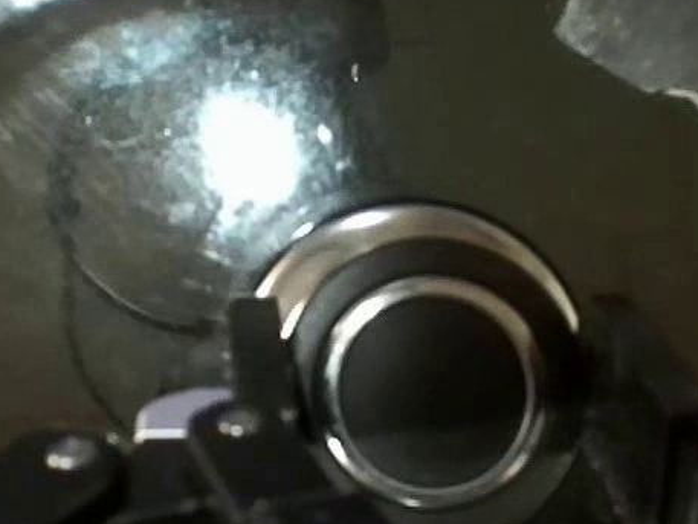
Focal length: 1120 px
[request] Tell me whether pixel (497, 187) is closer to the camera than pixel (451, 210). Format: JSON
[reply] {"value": false}
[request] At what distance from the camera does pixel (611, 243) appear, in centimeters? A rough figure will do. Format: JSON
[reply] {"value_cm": 23}
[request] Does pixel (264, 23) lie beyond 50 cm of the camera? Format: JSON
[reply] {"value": false}
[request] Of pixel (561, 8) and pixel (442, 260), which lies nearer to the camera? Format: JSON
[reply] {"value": "pixel (442, 260)"}
